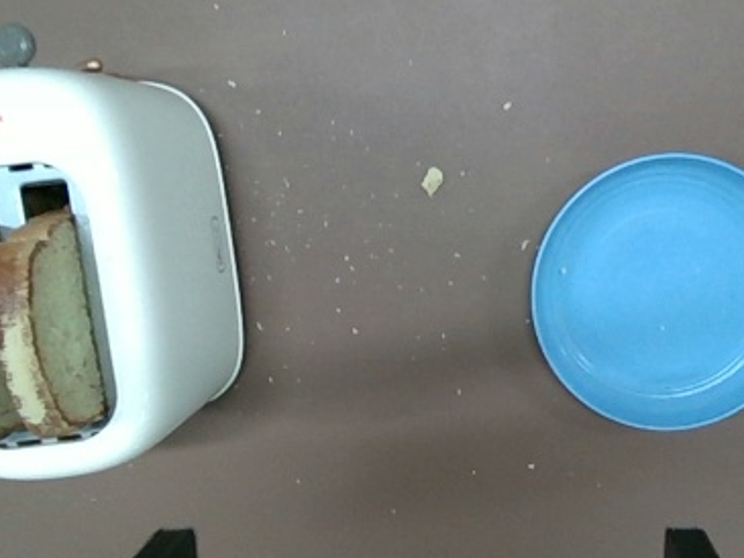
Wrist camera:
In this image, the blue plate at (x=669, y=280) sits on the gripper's right.
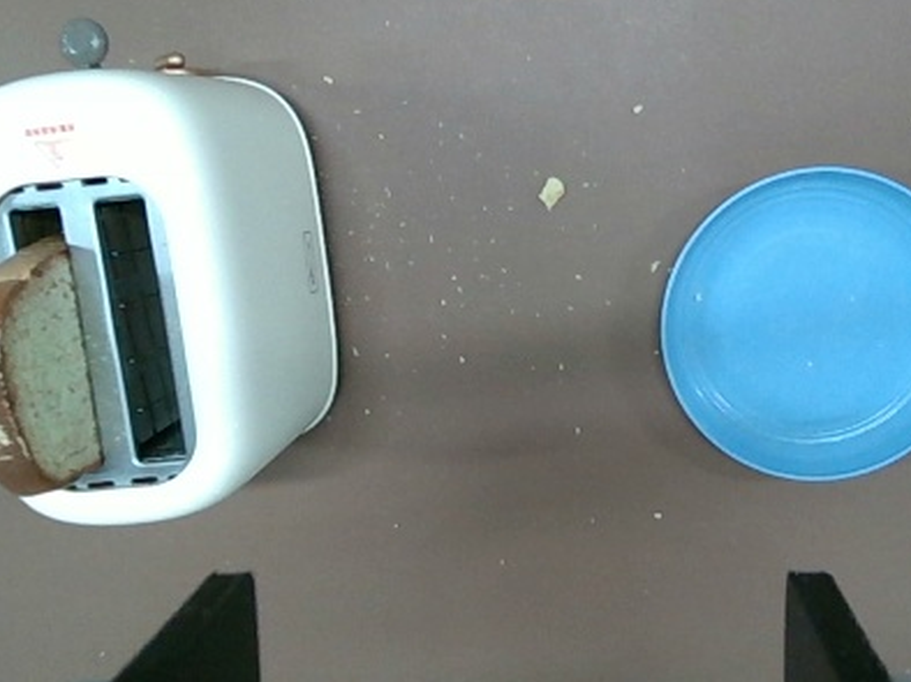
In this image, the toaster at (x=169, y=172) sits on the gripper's left.
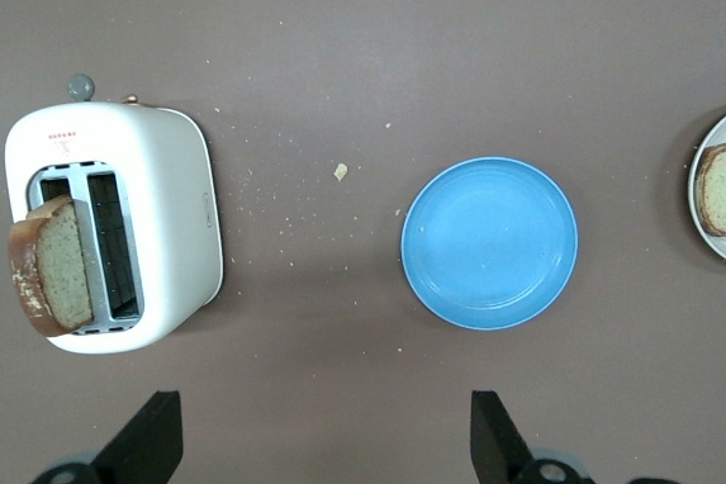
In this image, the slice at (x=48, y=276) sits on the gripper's left.
